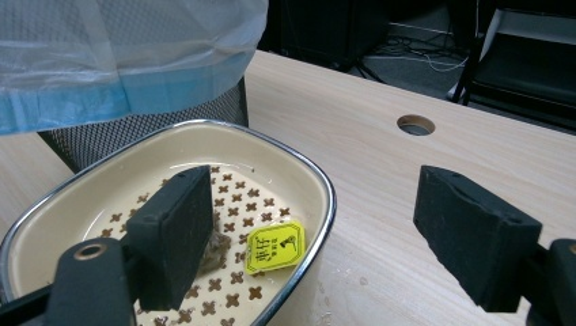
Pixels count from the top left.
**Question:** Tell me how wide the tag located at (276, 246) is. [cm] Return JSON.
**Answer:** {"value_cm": 3.1}

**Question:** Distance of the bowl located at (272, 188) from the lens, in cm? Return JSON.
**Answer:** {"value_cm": 19.1}

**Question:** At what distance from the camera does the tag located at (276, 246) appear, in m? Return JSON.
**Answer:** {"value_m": 0.154}

